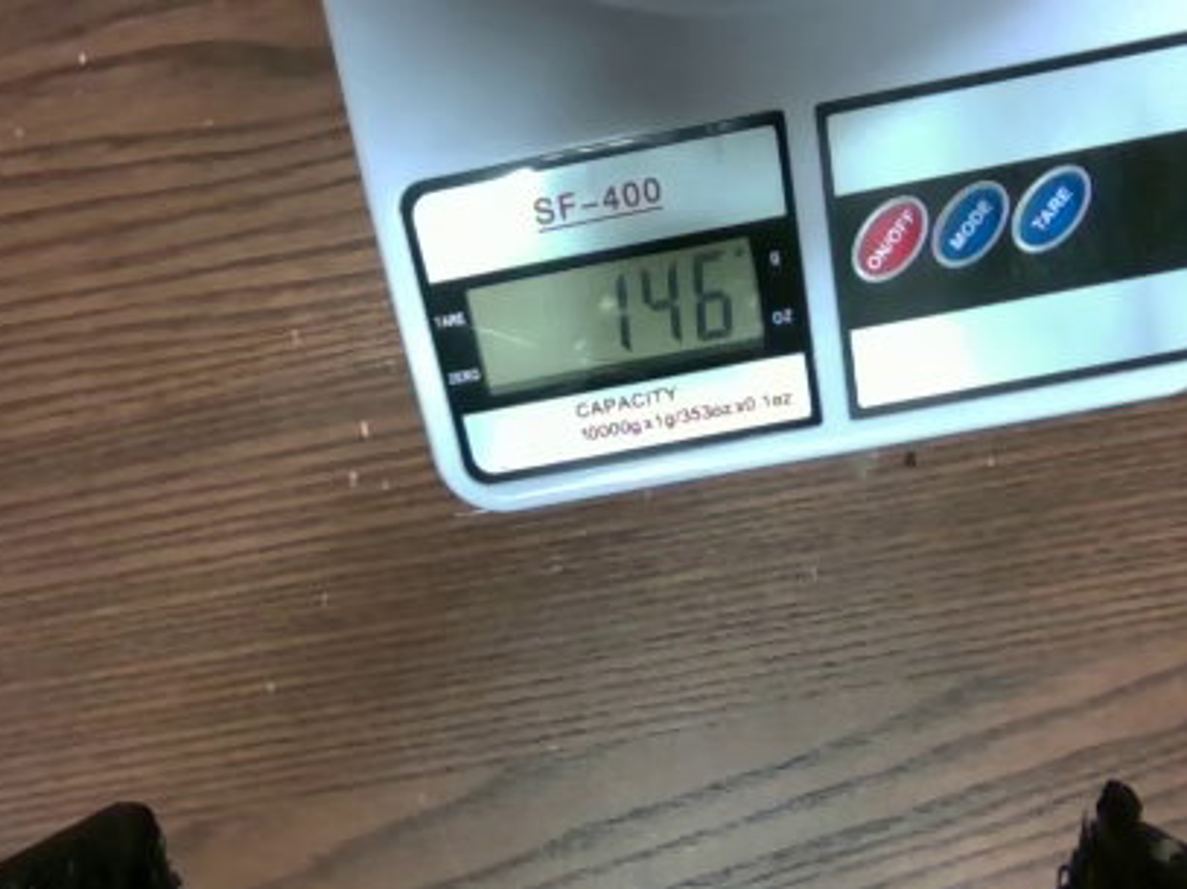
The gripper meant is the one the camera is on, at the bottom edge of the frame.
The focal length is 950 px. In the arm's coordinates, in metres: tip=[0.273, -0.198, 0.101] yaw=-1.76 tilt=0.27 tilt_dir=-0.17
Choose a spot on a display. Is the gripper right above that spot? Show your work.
Display: at (648, 307)
Spot straight below the gripper: (637, 590)
Error right in the picture ≈ 0.002 m
Error up in the picture ≈ 0.058 m
Picture right, in the arm's axes = (cos(yaw), sin(yaw)) = (cos(-1.76), sin(-1.76)) = (-0.188, -0.982)
Picture up, in the arm's axes = (-sin(yaw), cos(yaw)) = (0.982, -0.188)
Move = error right × picture right + error up × picture up = 0.002 × (-0.188, -0.982) + 0.058 × (0.982, -0.188) = (0.057, -0.013) m
Target = tip + move = (0.273, -0.198) + (0.057, -0.013) = (0.330, -0.211) m
Length of the move = √(0.057² + (-0.013)²) = 0.058 m
Lined up (within 0.02 m)? 0.058 ≥ 0.02, so no
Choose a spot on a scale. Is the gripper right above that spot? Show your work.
Scale: at (791, 231)
Spot straight below the gripper: (637, 590)
Error right in the picture ≈ 0.027 m
Error up in the picture ≈ 0.071 m
Picture right, in the arm's axes = (cos(yaw), sin(yaw)) = (cos(-1.76), sin(-1.76)) = (-0.188, -0.982)
Picture up, in the arm's axes = (-sin(yaw), cos(yaw)) = (0.982, -0.188)
Move = error right × picture right + error up × picture up = 0.027 × (-0.188, -0.982) + 0.071 × (0.982, -0.188) = (0.065, -0.040) m
Target = tip + move = (0.273, -0.198) + (0.065, -0.040) = (0.338, -0.238) m
Length of the move = √(0.065² + (-0.040)²) = 0.076 m
Lined up (within 0.02 m)? 0.076 ≥ 0.02, so no
